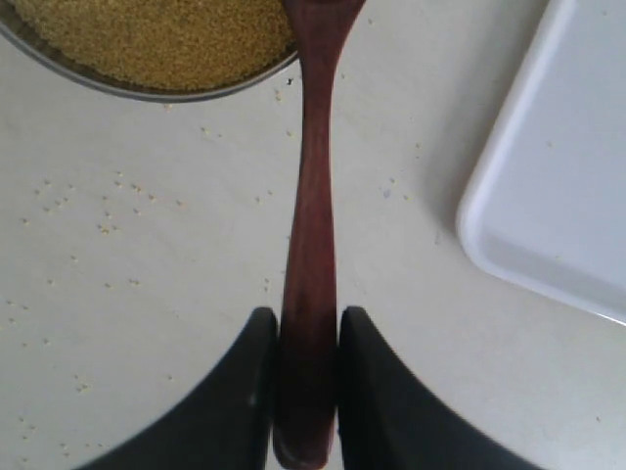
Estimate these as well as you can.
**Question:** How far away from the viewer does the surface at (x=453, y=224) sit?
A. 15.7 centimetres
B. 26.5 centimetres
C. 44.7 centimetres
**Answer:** B. 26.5 centimetres

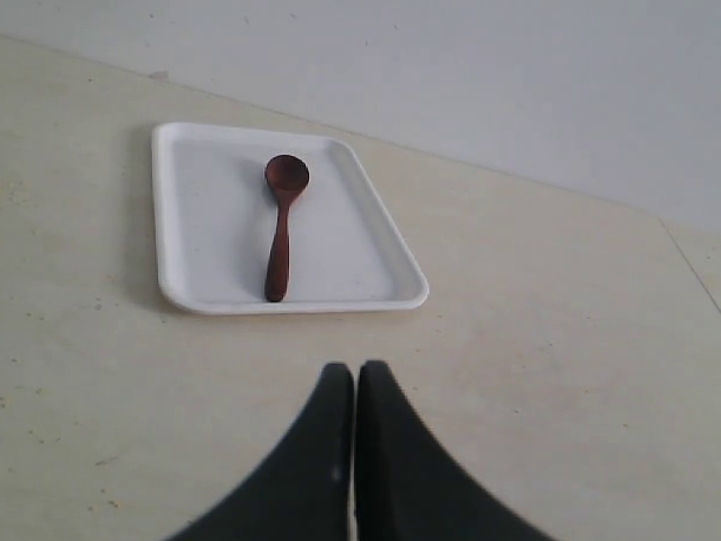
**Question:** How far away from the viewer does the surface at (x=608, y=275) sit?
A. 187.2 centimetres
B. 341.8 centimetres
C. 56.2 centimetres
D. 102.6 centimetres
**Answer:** C. 56.2 centimetres

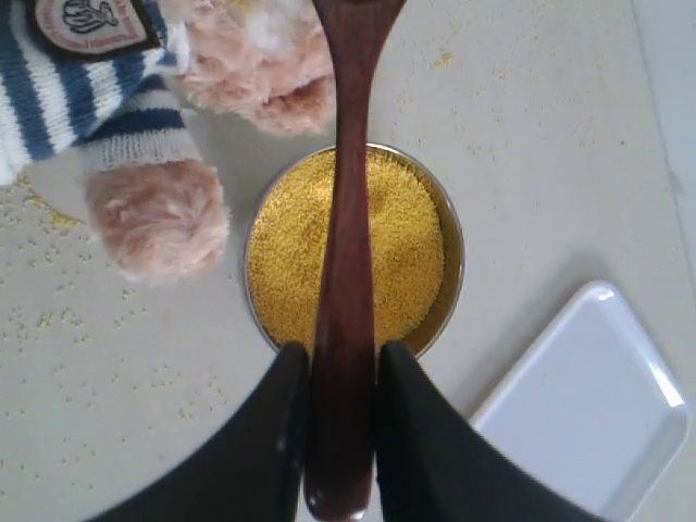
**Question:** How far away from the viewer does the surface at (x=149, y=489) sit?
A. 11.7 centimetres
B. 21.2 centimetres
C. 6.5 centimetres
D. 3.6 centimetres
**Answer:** C. 6.5 centimetres

